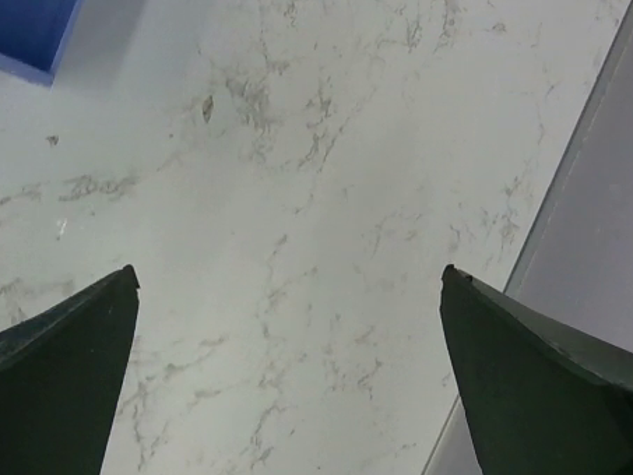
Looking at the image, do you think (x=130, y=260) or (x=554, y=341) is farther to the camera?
(x=130, y=260)

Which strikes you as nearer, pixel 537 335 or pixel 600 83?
pixel 537 335

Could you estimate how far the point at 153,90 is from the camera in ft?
0.911

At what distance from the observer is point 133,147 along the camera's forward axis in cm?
28.0

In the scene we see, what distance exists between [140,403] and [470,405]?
0.239 meters

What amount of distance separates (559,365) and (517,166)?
358 mm

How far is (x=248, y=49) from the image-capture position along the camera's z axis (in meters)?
0.296

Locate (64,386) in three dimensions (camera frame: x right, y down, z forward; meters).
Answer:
(-0.048, 0.028, 0.104)

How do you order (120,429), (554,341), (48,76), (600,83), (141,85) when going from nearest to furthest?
1. (554,341)
2. (48,76)
3. (141,85)
4. (120,429)
5. (600,83)

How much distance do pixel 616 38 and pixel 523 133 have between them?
0.149 metres

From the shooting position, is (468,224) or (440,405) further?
(440,405)

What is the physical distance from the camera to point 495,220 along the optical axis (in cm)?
41.9

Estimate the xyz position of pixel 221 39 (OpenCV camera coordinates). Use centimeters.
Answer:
(-5.1, -10.7, 28.8)

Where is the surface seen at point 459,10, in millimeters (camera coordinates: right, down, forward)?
(95, -151, 358)

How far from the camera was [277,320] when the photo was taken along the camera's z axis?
0.347 metres

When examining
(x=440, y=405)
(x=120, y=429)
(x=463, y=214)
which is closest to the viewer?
(x=120, y=429)

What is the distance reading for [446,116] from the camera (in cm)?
37.3

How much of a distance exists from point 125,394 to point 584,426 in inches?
11.07

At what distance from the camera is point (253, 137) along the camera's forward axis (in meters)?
0.311

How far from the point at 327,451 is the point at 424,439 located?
3.49 inches

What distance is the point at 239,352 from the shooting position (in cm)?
34.0

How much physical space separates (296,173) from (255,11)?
0.096m

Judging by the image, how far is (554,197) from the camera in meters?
0.489
